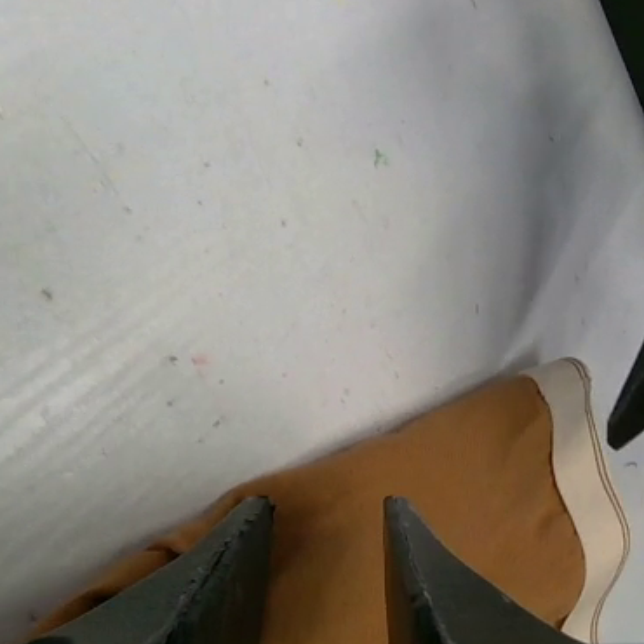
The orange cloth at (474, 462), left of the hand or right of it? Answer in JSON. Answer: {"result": "right"}
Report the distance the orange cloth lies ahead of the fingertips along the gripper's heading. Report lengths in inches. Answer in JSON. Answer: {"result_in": 2.0}
